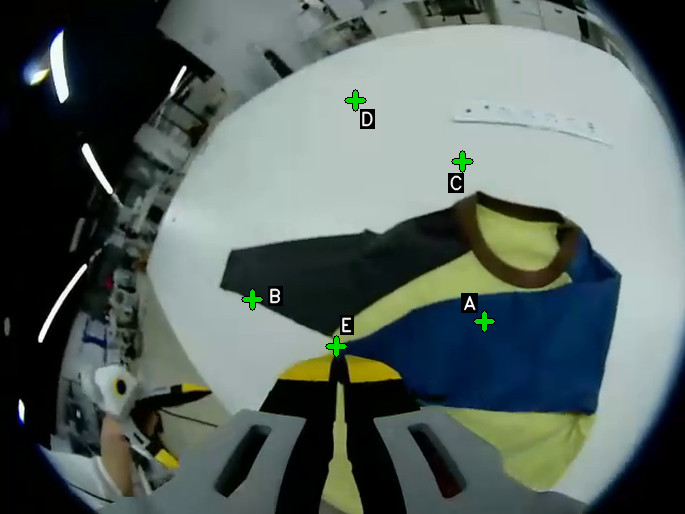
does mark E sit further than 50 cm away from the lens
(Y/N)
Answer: N.
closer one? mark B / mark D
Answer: Mark B.
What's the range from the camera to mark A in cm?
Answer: About 17.3 cm.
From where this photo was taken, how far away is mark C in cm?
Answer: About 24.7 cm.
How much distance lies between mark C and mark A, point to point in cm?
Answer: About 20.2 cm.
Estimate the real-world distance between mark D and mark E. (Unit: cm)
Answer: About 49.8 cm.
